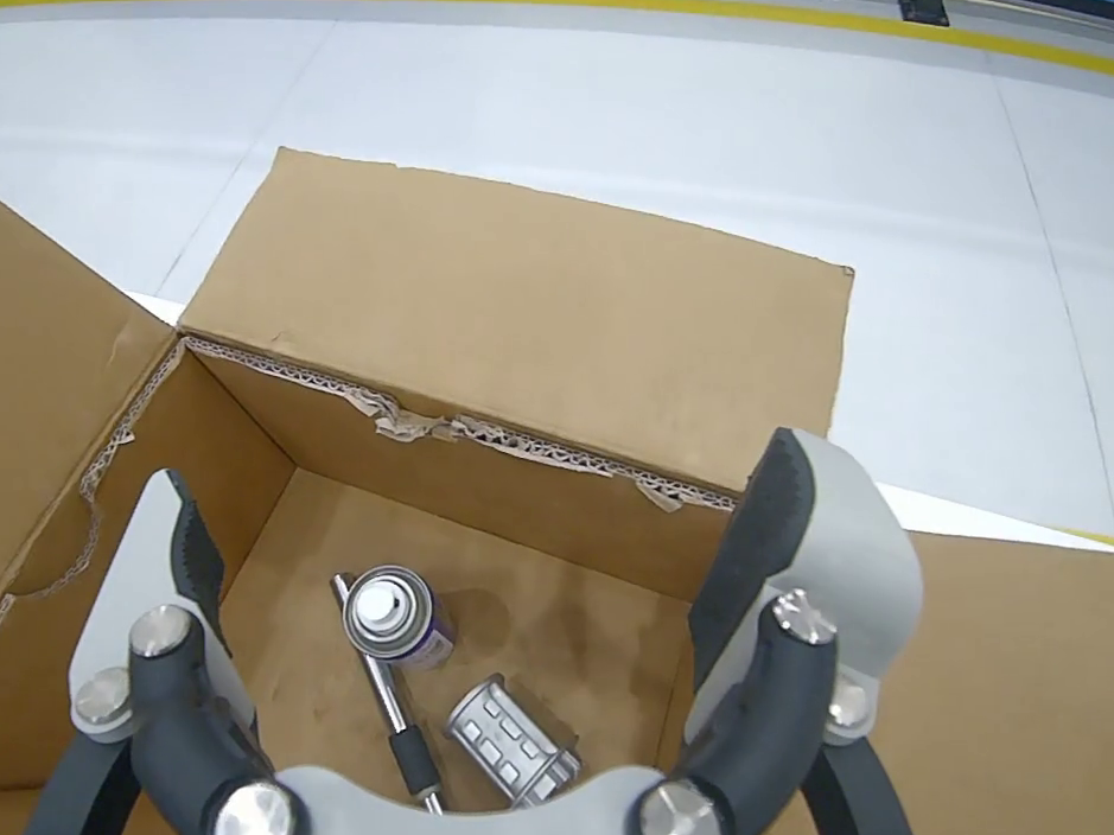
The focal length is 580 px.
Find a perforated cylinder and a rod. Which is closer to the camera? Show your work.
Perforated cylinder: at (514, 741), depth: about 28.3 cm
Rod: at (393, 706), depth: about 31.2 cm
Depths: 28.3 < 31.2
Closer to the camera: perforated cylinder
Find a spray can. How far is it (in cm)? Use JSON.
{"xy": [393, 614], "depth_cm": 25.7}
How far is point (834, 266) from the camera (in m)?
0.25
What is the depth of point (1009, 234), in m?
1.21
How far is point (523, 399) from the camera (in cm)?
24.5
